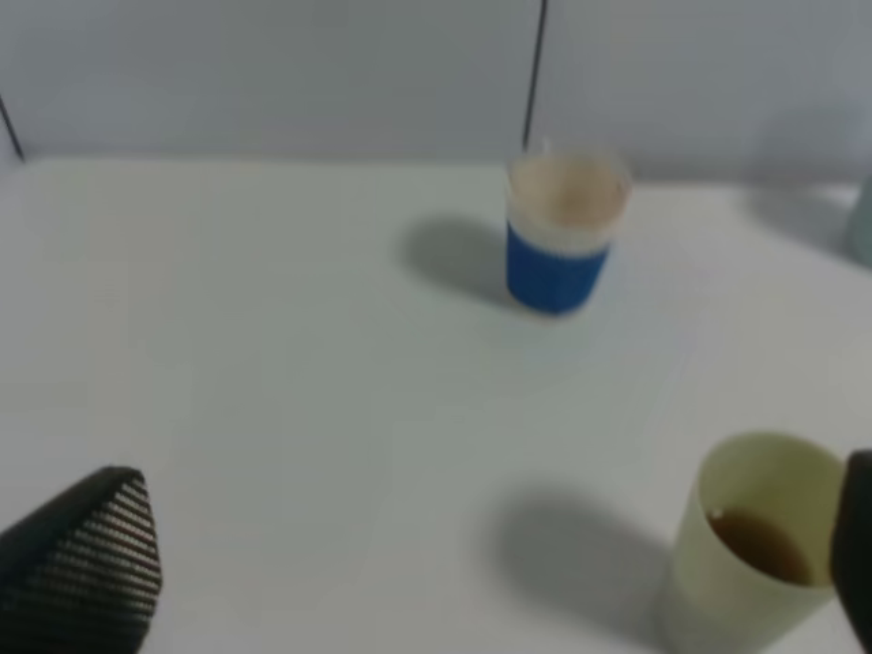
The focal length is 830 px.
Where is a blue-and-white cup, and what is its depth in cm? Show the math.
Pixel: (562, 258)
Edge pixels: (566, 311), (570, 156)
Apparent size = sqrt((570 - 566)^2 + (311 - 156)^2) = 155 px
Physical size ≈ 9.5 cm
Distance from the camera = focal length * physical size / apparent size = 830 * 9.5 / 155 = 50.9 cm
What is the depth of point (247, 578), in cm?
38.6
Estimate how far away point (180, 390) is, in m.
0.472
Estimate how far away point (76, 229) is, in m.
0.583
